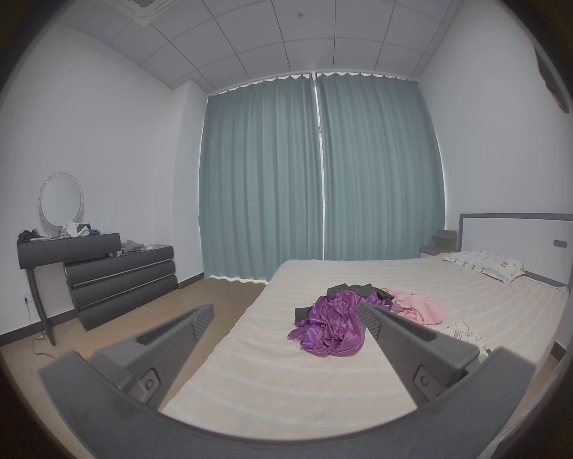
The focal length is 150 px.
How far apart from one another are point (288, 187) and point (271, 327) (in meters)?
1.506

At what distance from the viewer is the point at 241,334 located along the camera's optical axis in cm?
47.0

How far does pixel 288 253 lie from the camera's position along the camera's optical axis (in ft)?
5.956

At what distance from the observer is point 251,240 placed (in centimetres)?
189.0

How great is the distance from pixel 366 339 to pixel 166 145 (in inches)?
100.09

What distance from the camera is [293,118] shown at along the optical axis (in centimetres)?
168.6

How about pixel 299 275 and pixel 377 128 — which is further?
pixel 377 128

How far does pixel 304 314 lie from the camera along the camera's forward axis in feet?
1.756

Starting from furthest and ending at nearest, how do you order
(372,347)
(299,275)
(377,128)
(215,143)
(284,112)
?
1. (215,143)
2. (284,112)
3. (377,128)
4. (299,275)
5. (372,347)

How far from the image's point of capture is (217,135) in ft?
6.205

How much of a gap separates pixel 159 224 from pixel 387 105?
331.5cm

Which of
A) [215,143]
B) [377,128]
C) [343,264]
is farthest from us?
[215,143]

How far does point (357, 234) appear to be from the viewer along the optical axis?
1670 millimetres

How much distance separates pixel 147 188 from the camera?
153.8 cm

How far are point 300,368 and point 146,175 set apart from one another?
2.452m

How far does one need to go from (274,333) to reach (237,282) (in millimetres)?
1652

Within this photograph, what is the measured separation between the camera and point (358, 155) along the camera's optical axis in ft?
5.220

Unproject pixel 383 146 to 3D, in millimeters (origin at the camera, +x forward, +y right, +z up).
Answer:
(1523, 1166, 994)

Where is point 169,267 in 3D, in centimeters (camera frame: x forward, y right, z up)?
(153.0, -136.7, -44.3)

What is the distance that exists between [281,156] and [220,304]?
1.778 m

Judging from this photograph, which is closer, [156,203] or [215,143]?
[156,203]

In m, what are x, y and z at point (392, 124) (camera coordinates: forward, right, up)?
(1.467, 1.343, 1.320)

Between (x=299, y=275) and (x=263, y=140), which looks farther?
(x=263, y=140)
